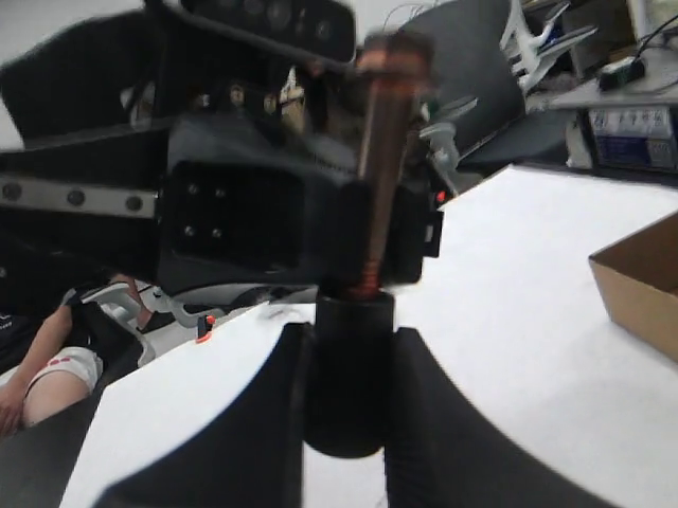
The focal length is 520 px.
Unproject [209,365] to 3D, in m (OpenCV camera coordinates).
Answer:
(-0.146, 0.148, 0.576)

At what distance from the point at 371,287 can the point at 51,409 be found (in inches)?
54.74

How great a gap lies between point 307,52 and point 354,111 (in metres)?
0.02

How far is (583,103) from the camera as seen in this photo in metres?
0.65

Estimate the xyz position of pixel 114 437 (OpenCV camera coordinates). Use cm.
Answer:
(-22.4, 20.4, 51.9)

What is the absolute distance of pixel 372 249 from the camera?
0.375 feet

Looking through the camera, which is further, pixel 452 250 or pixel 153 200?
pixel 452 250

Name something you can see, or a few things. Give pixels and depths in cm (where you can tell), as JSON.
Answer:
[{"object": "black sleeve", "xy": [346, 373], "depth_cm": 10.9}, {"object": "bolt", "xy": [384, 159], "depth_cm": 10.9}, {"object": "open cardboard box", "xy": [645, 284]}]

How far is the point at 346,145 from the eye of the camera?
129 mm

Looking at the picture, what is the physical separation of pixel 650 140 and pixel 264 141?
58.8 cm

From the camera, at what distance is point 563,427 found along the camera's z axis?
290mm

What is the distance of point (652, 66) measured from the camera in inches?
24.05

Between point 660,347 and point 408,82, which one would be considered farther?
point 660,347

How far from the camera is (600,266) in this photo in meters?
0.33

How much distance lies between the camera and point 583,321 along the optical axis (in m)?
0.36

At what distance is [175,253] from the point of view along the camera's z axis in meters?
0.14

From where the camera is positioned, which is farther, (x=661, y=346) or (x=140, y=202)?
(x=661, y=346)
